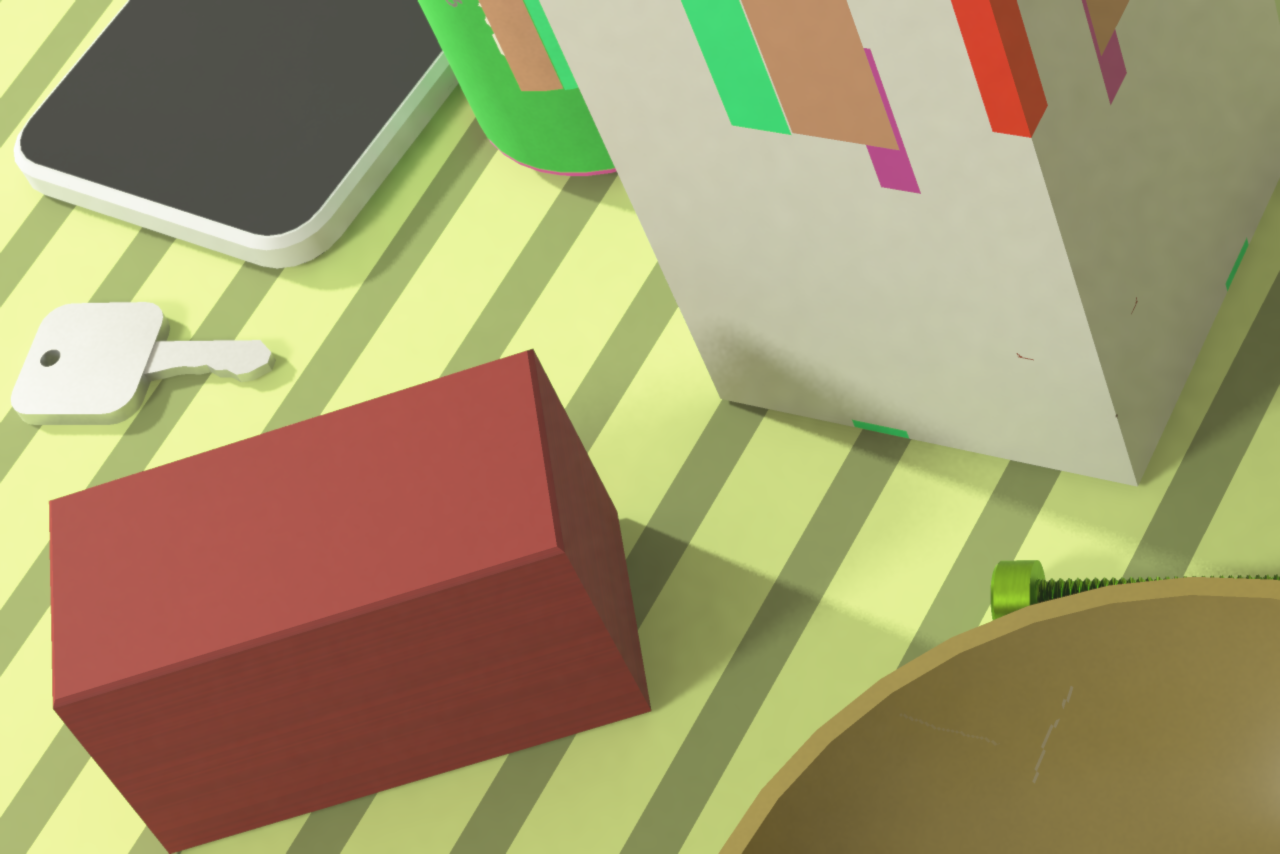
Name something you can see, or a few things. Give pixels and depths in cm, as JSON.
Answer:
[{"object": "block", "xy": [343, 605], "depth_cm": 46.0}]

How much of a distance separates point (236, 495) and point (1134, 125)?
0.14 m

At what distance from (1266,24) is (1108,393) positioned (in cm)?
7.0

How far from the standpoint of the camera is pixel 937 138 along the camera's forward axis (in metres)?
0.44

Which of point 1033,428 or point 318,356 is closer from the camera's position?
point 1033,428

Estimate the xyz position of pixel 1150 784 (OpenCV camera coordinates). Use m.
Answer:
(0.070, 0.049, 0.442)

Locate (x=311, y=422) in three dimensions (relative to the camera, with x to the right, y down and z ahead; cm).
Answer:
(-5.0, -0.1, 48.4)

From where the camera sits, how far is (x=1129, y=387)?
1.555ft

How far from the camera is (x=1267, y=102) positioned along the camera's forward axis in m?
0.50

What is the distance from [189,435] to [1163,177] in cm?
17.9

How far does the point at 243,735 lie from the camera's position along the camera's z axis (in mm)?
477

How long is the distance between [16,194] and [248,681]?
0.561ft

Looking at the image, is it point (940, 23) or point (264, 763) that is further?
point (264, 763)

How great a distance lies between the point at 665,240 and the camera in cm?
48.8

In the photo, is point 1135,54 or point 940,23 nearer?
point 940,23

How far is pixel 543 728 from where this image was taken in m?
0.49

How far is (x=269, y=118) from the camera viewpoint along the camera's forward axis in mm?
584

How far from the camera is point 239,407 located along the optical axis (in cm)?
55.3
